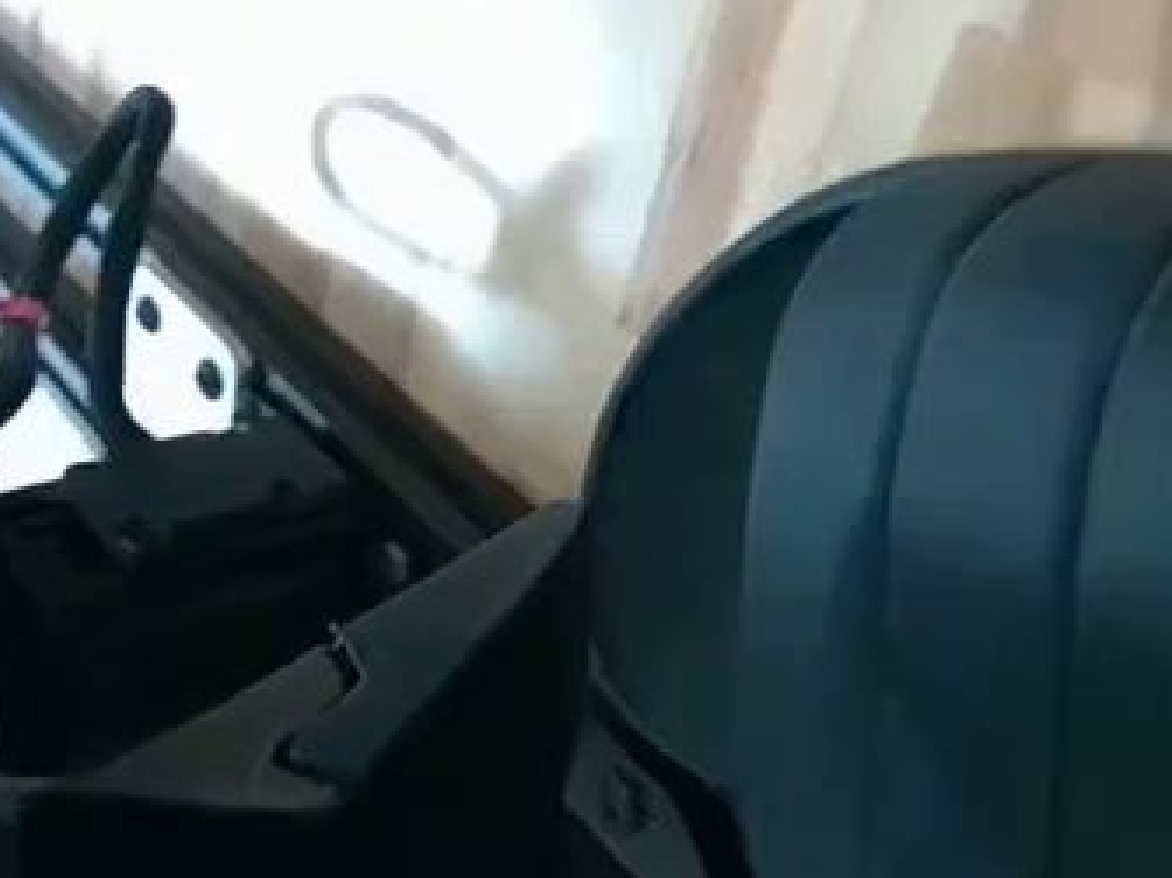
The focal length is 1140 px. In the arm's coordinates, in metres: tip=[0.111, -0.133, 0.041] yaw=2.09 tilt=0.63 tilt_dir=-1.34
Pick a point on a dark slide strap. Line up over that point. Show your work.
Dark slide strap: at (1100, 519)
Spot straight below the gripper: (853, 550)
Gap right in the image ≈ 0.025 m
Gap up in the image ≈ 0.010 m
Image right, in the arm's axes = (cos(yaw), sin(yaw)) = (cos(2.09), sin(2.09)) = (-0.496, 0.868)
Image up, in the arm's axes = (-sin(yaw), cos(yaw)) = (-0.868, -0.496)
Move = gap right × image right + gap up × image up = 0.025 × (-0.496, 0.868) + 0.010 × (-0.868, -0.496) = (-0.021, 0.017) m
New position = tip + move = (0.111, -0.133) + (-0.021, 0.017) = (0.090, -0.116) m
Length of the move = √((-0.021)² + 0.017²) = 0.027 m
Lined up before the move (within 0.02 m)? 0.027 ≥ 0.02, so no
